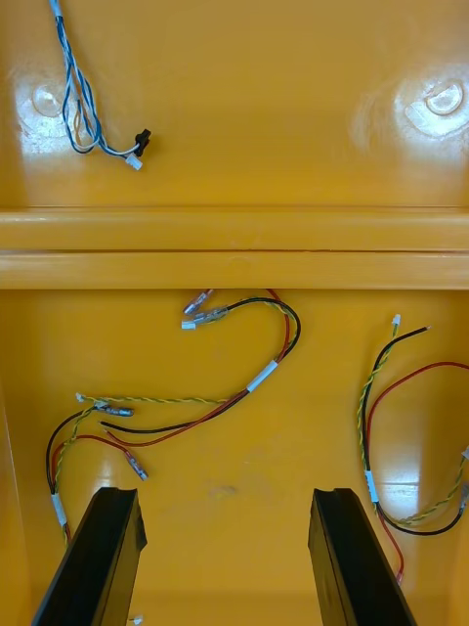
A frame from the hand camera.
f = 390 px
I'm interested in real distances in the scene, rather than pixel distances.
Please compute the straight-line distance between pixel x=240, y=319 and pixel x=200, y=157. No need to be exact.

~9cm

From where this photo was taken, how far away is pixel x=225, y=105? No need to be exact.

~20cm

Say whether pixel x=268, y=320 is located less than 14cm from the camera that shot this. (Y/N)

N

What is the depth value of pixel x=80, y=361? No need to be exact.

~23cm

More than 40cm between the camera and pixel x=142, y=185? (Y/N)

N

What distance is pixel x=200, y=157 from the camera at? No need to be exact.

~21cm

